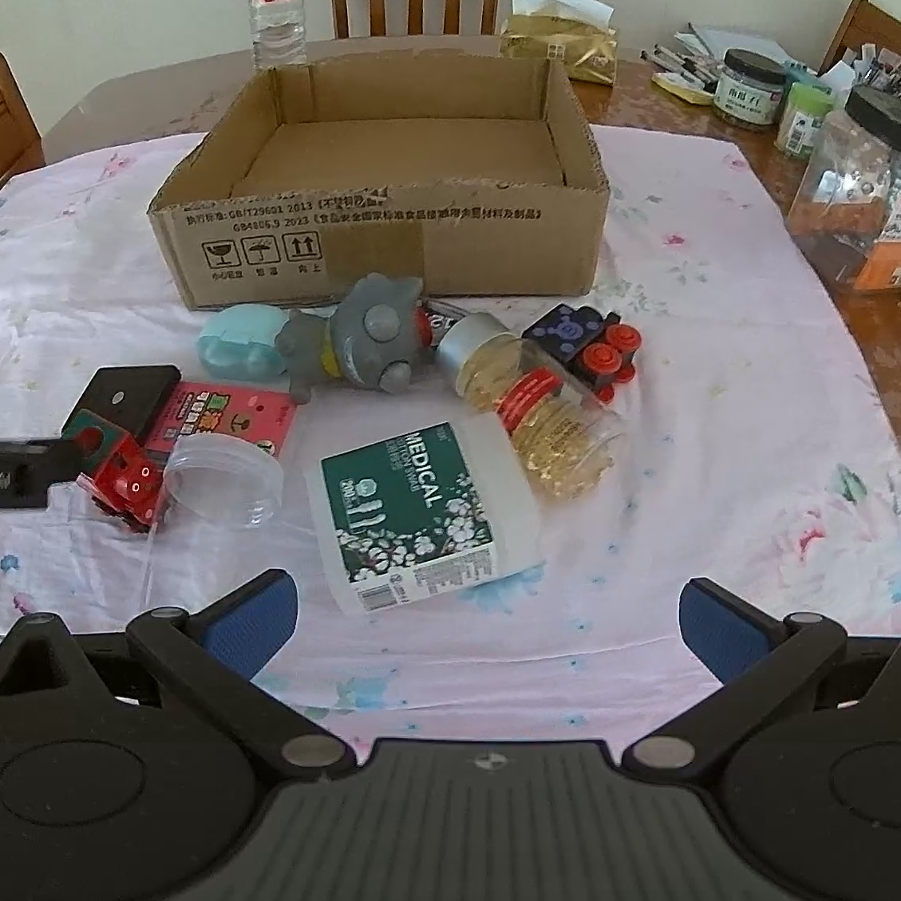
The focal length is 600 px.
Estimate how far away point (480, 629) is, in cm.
23.0
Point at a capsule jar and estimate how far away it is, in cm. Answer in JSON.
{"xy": [548, 412], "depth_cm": 24.4}
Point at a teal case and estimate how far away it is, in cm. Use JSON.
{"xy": [238, 350], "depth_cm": 28.6}
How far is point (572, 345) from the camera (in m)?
0.287
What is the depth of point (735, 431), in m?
0.296
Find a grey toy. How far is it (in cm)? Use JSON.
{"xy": [367, 341], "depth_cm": 26.1}
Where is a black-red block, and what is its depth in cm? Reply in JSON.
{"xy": [590, 350], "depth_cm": 28.4}
